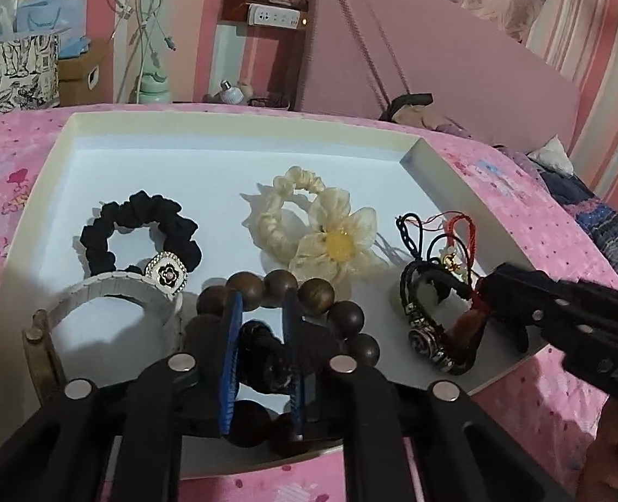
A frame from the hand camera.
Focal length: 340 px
Question: Check whether the distance from the camera to the pink headboard at (425, 50) is below 140 centimetres. Reply YES or NO.
Answer: YES.

Question: How far is the cream flower scrunchie at (316, 224) located from the pink headboard at (425, 50)? [cm] Reply in plain English.
Answer: The distance from the cream flower scrunchie at (316, 224) to the pink headboard at (425, 50) is 102.8 centimetres.

Question: How far apart, point to point, are the white tray at (207, 164) and the black scrunchie at (142, 230)? [cm] Reply in plain English.
Answer: The straight-line distance between the white tray at (207, 164) and the black scrunchie at (142, 230) is 8.4 centimetres.

Question: Measure how far the spot at (192, 162) and the spot at (1, 95) are from each other. [cm] Reply in plain English.
Answer: The segment joining the spot at (192, 162) and the spot at (1, 95) has a length of 43.4 centimetres.

Question: Which lies at the greater depth: the spot at (427, 92) or the black scrunchie at (142, 230)? Reply in plain English.
Answer: Given the spot at (427, 92) and the black scrunchie at (142, 230), the farther one from the lens is the spot at (427, 92).

Question: Next, the distance between the spot at (427, 92) and the spot at (382, 310). [cm] Reply in plain English.
Answer: The straight-line distance between the spot at (427, 92) and the spot at (382, 310) is 105.4 centimetres.

